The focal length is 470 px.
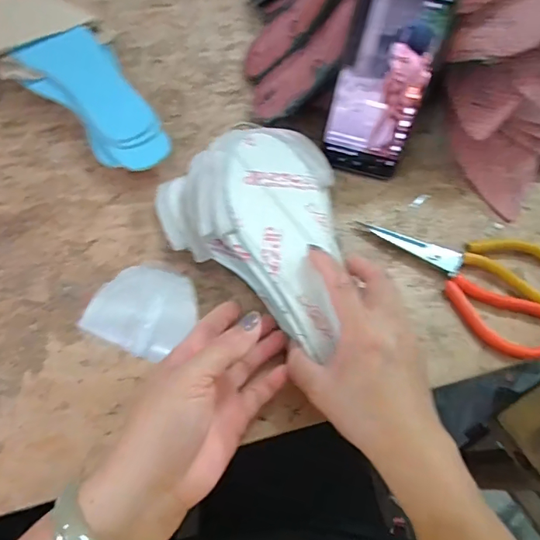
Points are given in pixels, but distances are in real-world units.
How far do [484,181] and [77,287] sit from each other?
1.271 ft

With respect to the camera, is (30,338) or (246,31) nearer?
(30,338)

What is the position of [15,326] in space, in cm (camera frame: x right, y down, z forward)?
(-20.7, 4.6, 37.9)

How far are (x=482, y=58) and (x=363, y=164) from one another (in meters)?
0.130

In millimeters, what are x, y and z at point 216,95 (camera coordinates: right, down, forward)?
(-58, -188, 501)

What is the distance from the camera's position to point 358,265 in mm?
354

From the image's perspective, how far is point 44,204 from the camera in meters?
0.429

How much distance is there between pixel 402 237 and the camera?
0.425m

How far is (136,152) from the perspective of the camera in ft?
1.385

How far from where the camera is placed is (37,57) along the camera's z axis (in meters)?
0.458

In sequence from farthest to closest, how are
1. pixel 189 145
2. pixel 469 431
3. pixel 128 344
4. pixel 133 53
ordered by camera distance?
pixel 469 431, pixel 133 53, pixel 189 145, pixel 128 344

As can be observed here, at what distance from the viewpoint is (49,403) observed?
1.154 feet

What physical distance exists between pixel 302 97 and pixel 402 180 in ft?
0.417

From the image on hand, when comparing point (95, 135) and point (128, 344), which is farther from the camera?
point (95, 135)

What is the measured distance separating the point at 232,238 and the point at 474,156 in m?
0.264

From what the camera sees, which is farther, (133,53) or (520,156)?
(133,53)

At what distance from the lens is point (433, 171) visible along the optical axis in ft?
1.526

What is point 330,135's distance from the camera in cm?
43.9

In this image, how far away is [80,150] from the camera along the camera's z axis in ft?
1.512

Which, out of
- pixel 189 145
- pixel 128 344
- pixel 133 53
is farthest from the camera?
pixel 133 53

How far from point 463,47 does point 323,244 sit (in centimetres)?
20.2

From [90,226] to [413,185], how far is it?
30.9 cm

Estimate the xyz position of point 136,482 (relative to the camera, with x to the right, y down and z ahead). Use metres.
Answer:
(-0.073, 0.116, 0.254)
